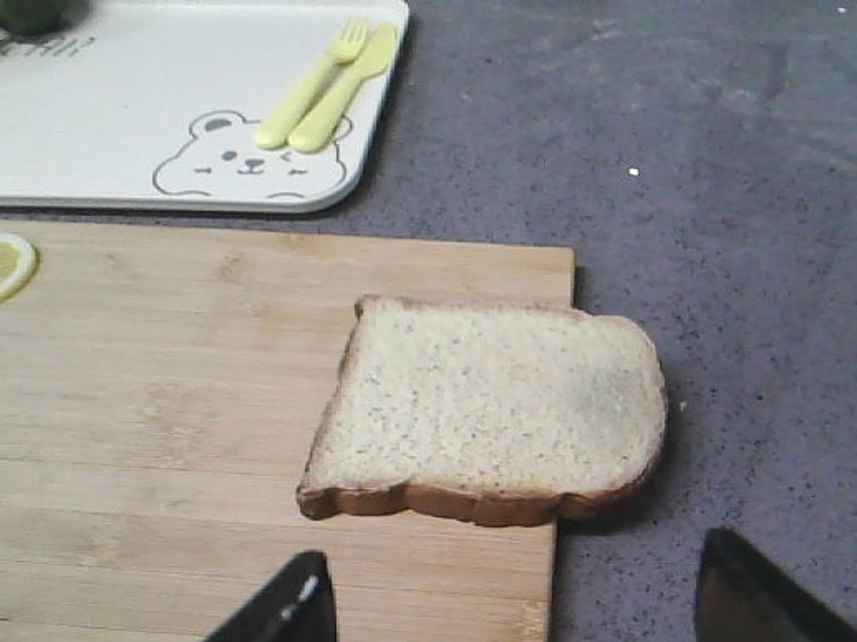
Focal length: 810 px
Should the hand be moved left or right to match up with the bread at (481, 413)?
Looks like left.
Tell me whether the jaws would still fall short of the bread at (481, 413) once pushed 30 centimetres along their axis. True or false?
false
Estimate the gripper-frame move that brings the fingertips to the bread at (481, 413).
It's 1.5 centimetres to the left, 5.6 centimetres down and 20.2 centimetres forward in the gripper's frame.
